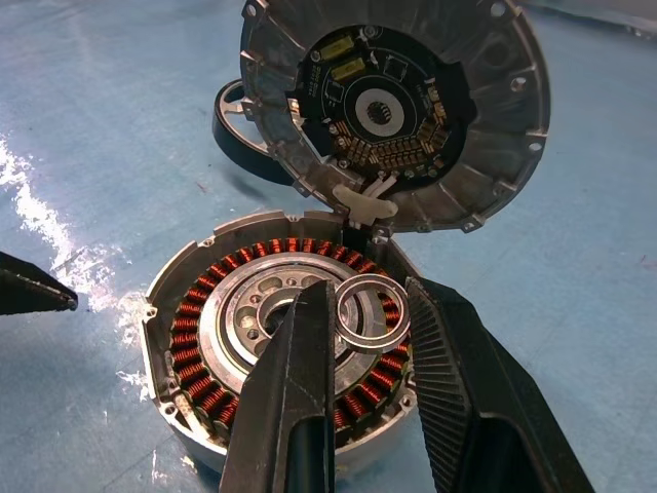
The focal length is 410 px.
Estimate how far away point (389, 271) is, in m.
0.16
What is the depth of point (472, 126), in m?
0.12
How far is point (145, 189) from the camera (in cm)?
23.7
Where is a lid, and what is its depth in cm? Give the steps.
Position in the image: (409, 122)
Edges: (247, 117), (548, 117)
Apparent size = 548 - 247 = 301 px
Actual size ≈ 9.7 cm
Depth = focal length · actual size / apparent size = 410 · 9.7 / 301 = 13.2 cm
